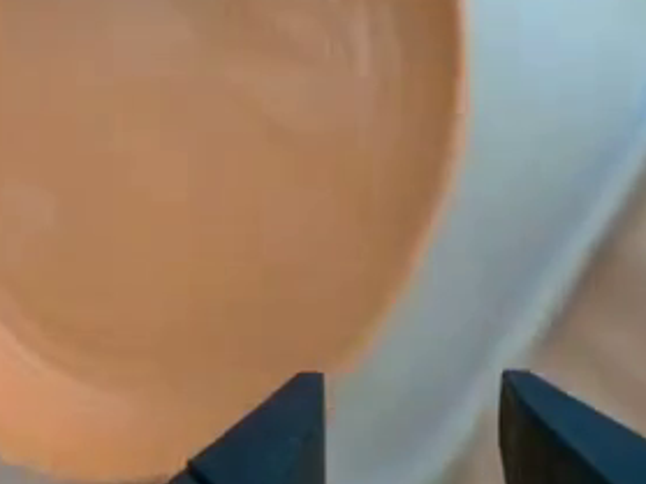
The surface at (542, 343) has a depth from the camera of 11.4 inches.
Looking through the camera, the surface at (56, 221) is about 11.0 inches away.
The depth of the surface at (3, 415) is 9.9 inches.
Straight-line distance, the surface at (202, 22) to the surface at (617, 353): 7.8 inches.
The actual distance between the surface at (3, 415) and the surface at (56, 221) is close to 2.8 inches.
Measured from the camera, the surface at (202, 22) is 10.9 inches away.
